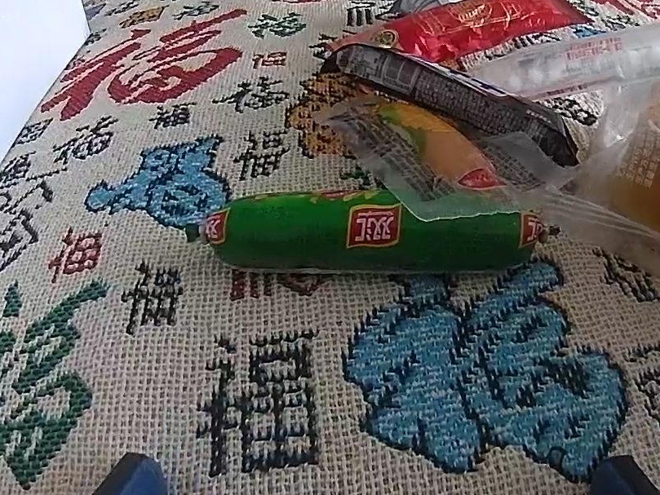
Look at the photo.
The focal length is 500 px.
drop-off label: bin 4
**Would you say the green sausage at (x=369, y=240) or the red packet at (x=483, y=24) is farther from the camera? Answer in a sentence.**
In this photo, of the green sausage at (x=369, y=240) and the red packet at (x=483, y=24), the more distant one is the red packet.

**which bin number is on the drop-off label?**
It's bin 4.

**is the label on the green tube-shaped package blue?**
No, the label is red with white characters.

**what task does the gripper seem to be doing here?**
Probably picking up packaged snacks

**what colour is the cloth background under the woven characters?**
It's beige.

